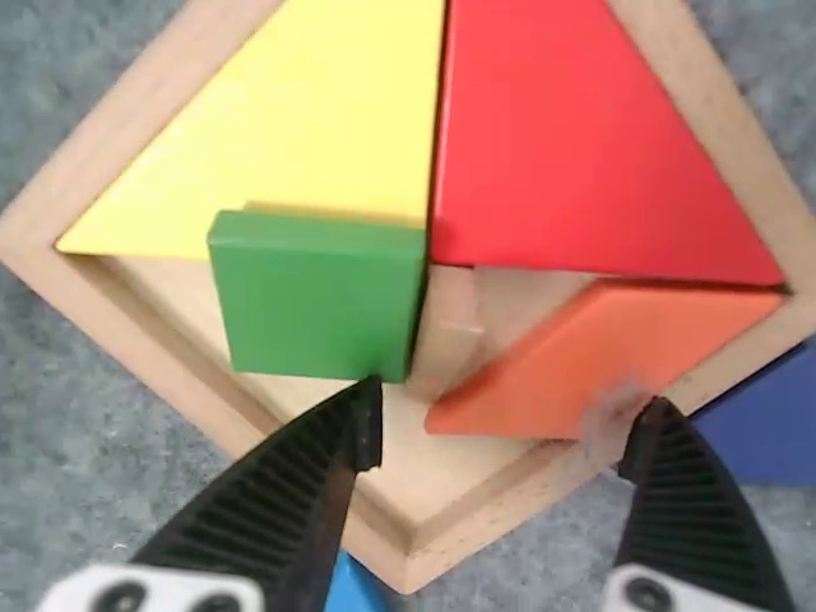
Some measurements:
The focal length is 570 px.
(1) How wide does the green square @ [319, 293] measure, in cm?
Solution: 3.6
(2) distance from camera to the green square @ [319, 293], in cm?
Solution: 10.3
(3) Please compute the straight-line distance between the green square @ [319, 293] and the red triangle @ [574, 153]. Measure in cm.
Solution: 5.1
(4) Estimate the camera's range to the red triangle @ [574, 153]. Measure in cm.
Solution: 10.1
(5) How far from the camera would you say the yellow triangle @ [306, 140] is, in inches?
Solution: 4.0
